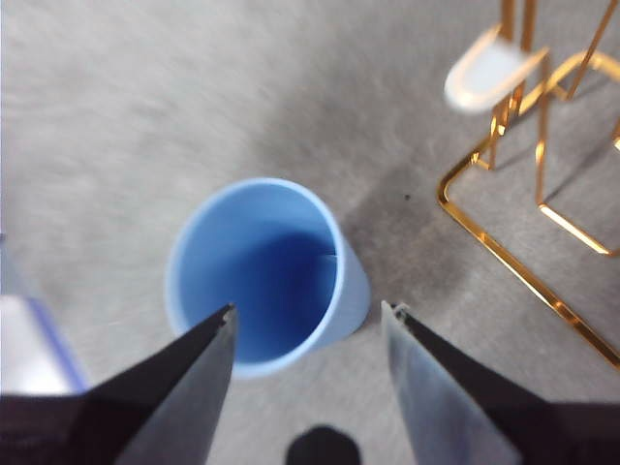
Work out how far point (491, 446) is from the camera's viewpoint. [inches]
3.0
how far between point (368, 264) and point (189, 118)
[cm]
19.1
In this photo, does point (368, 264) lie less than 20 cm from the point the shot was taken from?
no
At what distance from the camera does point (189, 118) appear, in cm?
35.0
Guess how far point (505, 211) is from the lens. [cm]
25.4
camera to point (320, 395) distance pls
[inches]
10.4
